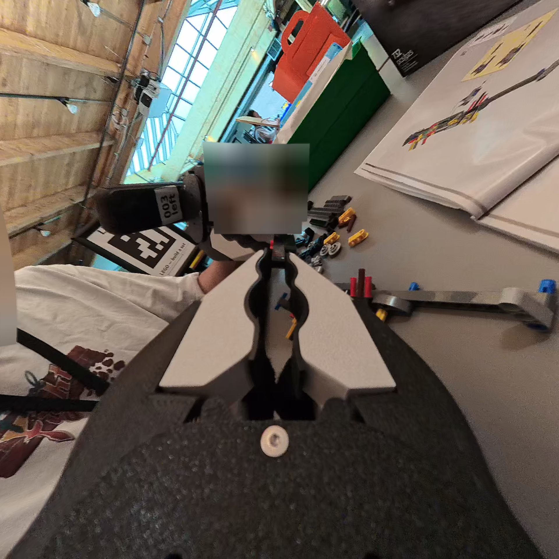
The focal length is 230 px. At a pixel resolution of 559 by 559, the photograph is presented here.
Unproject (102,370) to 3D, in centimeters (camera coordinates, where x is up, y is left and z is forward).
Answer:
(-13.1, 25.3, 33.6)

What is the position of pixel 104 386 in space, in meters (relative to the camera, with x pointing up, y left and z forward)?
(-0.146, 0.239, 0.320)

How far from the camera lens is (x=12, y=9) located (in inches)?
92.44

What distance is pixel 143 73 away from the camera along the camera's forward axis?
152.01 inches

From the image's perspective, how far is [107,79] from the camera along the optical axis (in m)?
3.837

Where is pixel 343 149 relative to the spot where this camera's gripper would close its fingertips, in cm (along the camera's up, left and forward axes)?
(25.1, -13.1, 32.8)

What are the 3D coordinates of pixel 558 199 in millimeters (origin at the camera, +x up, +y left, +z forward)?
(41, -145, 122)

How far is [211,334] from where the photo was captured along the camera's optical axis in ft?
0.263

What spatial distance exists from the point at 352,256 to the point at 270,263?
0.145 meters

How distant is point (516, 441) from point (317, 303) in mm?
96

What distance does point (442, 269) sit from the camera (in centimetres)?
15.9

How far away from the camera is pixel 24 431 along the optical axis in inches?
10.15

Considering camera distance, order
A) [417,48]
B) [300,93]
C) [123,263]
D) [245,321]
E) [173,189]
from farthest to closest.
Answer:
[300,93], [123,263], [417,48], [173,189], [245,321]

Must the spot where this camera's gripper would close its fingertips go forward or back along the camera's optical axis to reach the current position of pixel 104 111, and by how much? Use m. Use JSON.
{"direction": "forward", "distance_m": 4.016}

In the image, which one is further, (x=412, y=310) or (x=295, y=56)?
(x=295, y=56)

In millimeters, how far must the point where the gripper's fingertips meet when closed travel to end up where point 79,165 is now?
5806

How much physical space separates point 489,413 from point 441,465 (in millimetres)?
82

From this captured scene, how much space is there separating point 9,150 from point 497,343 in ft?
15.379

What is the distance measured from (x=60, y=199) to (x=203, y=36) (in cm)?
446.8

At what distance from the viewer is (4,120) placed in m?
2.801

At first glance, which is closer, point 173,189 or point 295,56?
point 173,189

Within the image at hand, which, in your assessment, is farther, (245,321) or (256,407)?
(256,407)

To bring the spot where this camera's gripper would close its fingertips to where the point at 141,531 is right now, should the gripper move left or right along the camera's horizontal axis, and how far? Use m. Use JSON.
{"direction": "left", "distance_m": 0.022}

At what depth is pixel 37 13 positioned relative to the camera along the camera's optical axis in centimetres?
255.5

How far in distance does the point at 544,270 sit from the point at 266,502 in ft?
0.514

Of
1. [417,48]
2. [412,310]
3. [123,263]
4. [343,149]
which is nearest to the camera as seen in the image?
[412,310]

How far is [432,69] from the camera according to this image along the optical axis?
341 mm
